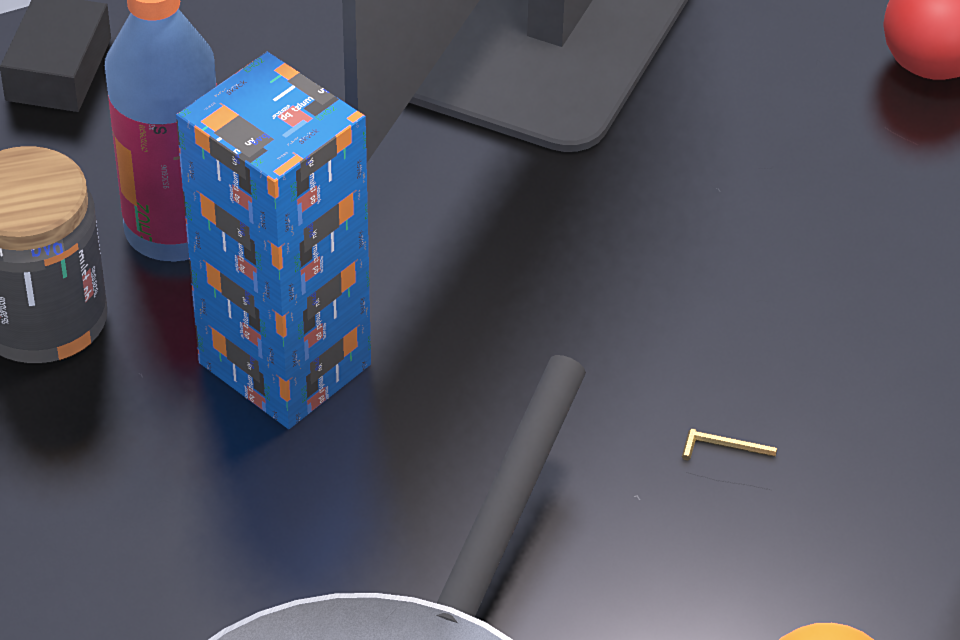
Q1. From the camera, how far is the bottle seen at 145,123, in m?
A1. ~1.60 metres.

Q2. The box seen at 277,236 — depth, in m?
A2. ~1.48 metres.

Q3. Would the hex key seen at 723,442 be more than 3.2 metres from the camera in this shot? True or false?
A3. False.

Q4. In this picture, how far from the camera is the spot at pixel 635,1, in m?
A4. ~1.84 metres.

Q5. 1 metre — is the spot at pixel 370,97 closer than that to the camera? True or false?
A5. False.

